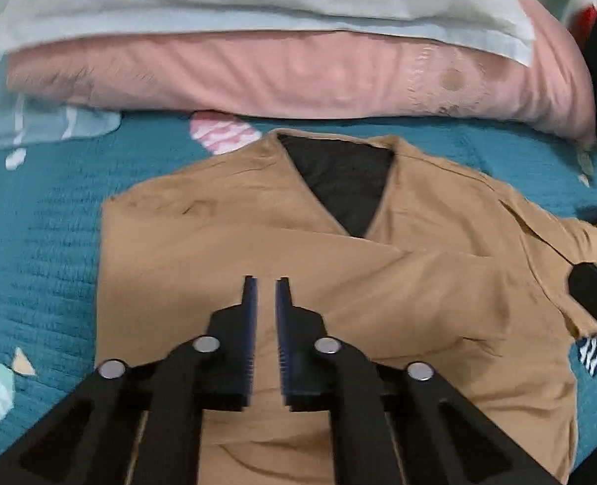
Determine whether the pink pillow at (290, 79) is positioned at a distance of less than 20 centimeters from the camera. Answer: no
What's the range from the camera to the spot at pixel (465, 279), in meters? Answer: approx. 0.261 meters
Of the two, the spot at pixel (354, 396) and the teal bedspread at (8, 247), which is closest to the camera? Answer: the spot at pixel (354, 396)
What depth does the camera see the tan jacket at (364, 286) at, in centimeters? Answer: approx. 23.9 centimeters
